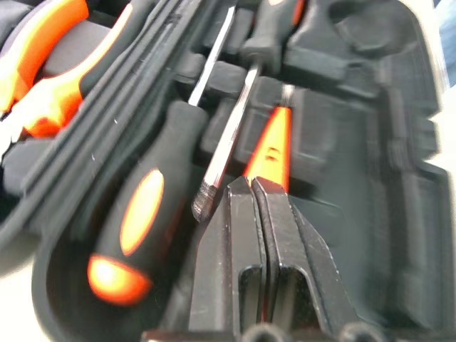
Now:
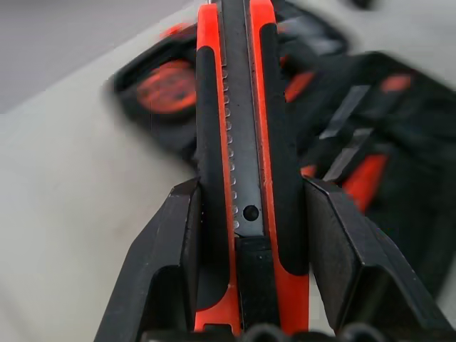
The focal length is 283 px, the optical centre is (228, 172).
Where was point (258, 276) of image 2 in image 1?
moved
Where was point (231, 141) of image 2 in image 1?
moved
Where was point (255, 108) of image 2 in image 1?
moved
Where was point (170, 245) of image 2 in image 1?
on the gripper
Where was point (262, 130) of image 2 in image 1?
moved
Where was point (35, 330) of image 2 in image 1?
out of view
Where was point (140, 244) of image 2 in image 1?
on the gripper
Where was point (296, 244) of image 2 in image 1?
moved
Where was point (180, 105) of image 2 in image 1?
out of view
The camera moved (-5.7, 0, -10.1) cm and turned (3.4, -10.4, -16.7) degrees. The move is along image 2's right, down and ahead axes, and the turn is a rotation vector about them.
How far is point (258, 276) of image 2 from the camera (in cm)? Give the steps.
In image 1: it moved, so can't triangulate
Depth ≈ 8.3 cm
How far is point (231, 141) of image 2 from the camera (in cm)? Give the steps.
In image 1: it moved, so can't triangulate
Depth ≈ 10.0 cm
